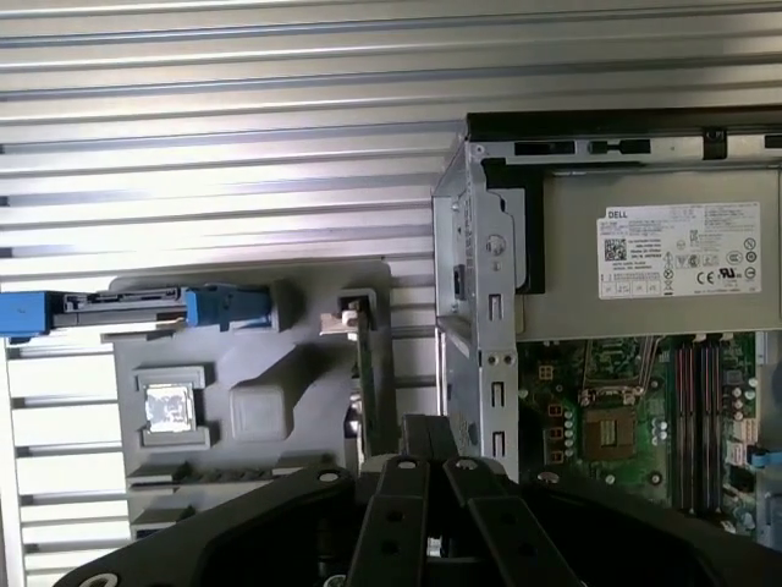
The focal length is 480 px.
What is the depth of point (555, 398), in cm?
37.0
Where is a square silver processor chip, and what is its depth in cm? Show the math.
Position in the image: (169, 402)
Edge pixels: (145, 409), (193, 406)
Apparent span = sqrt((193 - 145)^2 + (409 - 406)^2) = 48 px
True span: about 3.6 cm
Distance from the camera = focal length * true span / apparent span = 480 * 3.6 / 48 = 36.0 cm
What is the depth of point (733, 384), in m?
0.368
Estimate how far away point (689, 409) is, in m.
0.368
